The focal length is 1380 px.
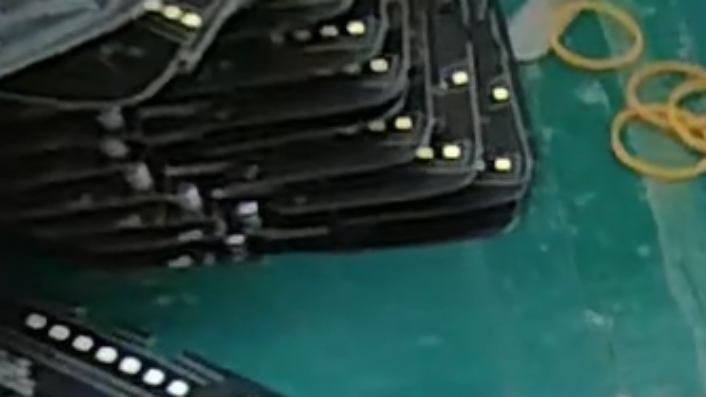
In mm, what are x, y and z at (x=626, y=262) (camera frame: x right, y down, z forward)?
(76, 18, 381)

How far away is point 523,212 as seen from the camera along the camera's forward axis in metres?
0.394

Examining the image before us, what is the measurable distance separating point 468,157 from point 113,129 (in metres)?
0.097

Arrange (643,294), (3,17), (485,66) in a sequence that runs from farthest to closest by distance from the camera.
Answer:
1. (485,66)
2. (643,294)
3. (3,17)

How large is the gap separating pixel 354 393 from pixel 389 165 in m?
0.069

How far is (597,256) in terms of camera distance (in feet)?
1.259

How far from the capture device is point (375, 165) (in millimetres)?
387

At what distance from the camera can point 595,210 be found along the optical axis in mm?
396

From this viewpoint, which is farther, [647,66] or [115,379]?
[647,66]

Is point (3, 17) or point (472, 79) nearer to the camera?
point (3, 17)

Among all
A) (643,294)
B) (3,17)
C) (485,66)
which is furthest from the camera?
(485,66)

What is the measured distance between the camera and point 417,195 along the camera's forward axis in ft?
1.276

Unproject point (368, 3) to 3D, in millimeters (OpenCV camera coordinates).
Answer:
(5, -54, 389)

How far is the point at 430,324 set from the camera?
1.218ft

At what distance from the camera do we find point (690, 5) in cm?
46.3

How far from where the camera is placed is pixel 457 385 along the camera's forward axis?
1.161 feet

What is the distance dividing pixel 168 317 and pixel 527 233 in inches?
4.01

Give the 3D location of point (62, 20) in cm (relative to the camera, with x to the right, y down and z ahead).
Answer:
(-6.5, -4.0, 32.9)

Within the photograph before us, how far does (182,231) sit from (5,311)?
51 mm

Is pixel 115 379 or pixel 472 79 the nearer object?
pixel 115 379

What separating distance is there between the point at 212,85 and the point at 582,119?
0.373ft

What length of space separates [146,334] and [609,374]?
0.122m

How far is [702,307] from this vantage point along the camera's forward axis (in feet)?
1.207
